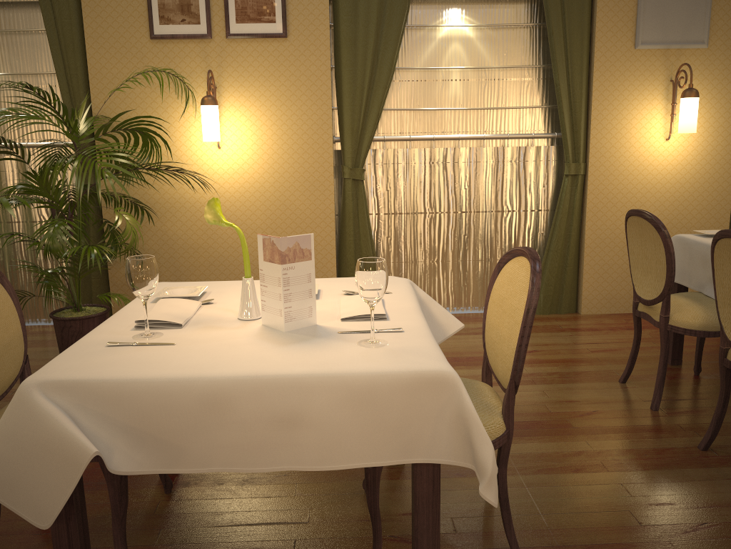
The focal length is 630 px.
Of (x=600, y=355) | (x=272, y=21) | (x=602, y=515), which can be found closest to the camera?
(x=602, y=515)

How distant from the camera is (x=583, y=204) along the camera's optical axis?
4691 mm

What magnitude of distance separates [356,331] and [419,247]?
3.08m

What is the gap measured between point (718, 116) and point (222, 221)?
160 inches

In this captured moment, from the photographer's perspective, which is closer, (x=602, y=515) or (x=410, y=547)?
(x=410, y=547)

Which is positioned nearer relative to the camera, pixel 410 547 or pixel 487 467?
pixel 487 467

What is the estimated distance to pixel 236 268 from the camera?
4616 millimetres

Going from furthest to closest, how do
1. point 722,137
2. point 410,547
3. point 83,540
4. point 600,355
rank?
point 722,137 > point 600,355 > point 410,547 > point 83,540

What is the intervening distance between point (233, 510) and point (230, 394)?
0.99 m

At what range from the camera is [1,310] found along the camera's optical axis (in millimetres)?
2077

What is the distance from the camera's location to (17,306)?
2.18 m

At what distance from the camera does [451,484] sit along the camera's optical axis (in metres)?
2.43

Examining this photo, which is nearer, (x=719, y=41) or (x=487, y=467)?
(x=487, y=467)

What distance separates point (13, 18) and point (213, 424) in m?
4.21

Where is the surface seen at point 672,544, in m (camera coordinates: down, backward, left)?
(0.87, -2.04, -0.99)

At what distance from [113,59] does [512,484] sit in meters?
3.71

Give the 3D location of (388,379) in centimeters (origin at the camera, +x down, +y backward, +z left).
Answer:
(25, -150, -5)

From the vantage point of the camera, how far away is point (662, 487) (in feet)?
7.80

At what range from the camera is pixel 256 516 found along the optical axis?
2.24 meters

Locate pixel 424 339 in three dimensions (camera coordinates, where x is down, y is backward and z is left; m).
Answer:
(0.18, -1.72, -0.16)

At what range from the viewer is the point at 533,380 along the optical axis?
11.4ft

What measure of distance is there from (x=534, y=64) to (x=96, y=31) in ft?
10.1

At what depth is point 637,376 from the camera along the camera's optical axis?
3.51m
